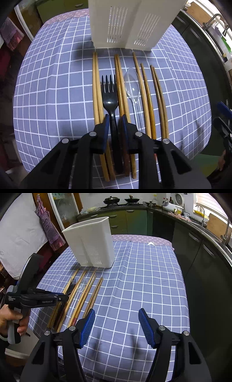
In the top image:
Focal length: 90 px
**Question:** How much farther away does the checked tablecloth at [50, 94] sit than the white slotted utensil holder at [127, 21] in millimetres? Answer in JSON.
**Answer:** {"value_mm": 28}

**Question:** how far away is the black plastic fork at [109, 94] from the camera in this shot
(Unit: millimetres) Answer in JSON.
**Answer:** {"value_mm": 142}

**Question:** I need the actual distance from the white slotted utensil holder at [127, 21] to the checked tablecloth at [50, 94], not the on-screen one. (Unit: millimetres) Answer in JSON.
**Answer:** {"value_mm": 178}

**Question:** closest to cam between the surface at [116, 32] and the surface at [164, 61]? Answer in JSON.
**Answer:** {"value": "surface at [116, 32]"}

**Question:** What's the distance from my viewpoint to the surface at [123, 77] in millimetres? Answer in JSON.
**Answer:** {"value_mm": 154}

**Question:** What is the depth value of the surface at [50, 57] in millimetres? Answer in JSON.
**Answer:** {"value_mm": 149}

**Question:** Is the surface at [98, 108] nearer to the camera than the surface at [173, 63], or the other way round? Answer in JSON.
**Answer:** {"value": "surface at [98, 108]"}

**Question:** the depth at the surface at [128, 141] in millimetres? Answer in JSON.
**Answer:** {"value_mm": 71}

